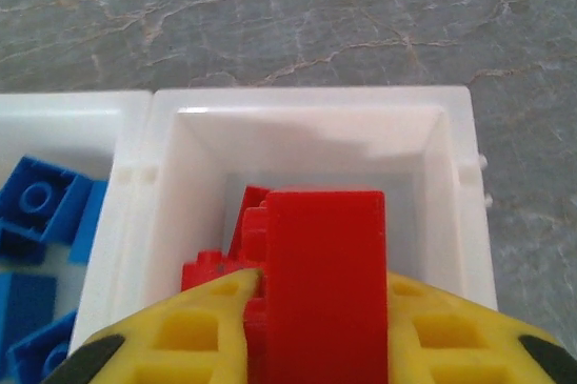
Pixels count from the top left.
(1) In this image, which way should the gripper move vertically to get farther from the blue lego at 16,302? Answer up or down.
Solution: Up.
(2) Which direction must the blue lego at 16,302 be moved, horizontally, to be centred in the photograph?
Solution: Right.
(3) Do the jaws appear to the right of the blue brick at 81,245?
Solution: Yes.
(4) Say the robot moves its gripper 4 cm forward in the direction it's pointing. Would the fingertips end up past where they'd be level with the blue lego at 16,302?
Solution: No.
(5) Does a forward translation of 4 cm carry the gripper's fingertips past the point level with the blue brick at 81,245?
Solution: No.
